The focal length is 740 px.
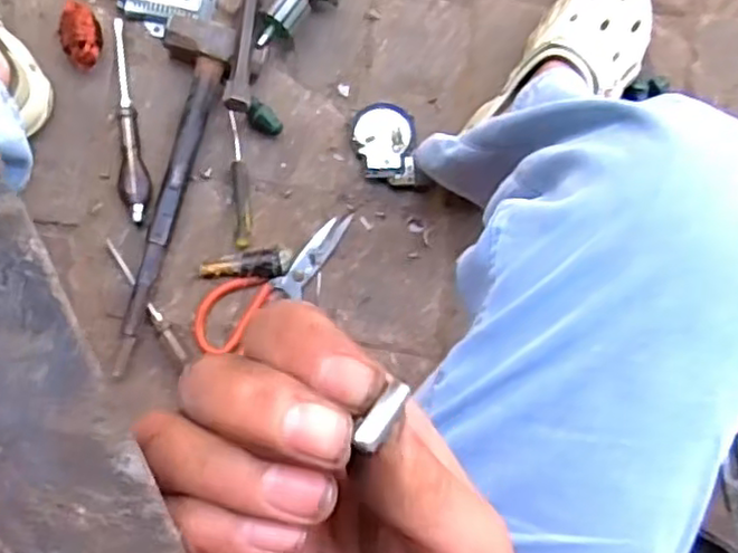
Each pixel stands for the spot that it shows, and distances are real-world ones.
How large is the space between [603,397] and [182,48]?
0.573 m

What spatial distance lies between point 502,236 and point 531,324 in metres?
0.055

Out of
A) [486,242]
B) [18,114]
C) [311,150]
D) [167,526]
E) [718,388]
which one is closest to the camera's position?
[167,526]

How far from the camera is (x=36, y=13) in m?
0.734

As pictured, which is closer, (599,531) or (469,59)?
(599,531)

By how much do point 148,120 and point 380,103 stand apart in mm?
239

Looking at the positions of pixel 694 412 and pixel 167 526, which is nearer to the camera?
pixel 167 526

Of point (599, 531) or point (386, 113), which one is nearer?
point (599, 531)

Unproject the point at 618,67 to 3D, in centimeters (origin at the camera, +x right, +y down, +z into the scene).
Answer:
(24.2, -20.4, 74.3)

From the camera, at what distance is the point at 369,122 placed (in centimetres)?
76.8

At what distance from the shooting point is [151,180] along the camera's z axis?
29.02 inches

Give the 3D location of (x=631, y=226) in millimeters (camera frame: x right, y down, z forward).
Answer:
(109, -21, 320)

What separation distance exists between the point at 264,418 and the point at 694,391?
0.229 meters

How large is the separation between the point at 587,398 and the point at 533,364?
0.088 ft

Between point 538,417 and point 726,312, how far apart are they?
0.088 metres

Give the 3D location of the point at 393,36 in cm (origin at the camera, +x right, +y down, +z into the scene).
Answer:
(2.4, -25.1, 77.8)

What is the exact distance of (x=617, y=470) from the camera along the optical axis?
32.7cm

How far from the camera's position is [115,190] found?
0.743 metres

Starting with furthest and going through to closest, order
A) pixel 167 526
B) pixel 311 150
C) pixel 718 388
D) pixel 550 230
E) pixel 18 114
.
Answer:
pixel 311 150, pixel 18 114, pixel 550 230, pixel 718 388, pixel 167 526

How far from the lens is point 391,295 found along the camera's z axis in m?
0.768

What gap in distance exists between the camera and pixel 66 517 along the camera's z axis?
14.5 cm

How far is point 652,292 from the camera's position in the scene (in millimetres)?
313

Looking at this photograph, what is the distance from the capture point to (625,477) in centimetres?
32.6
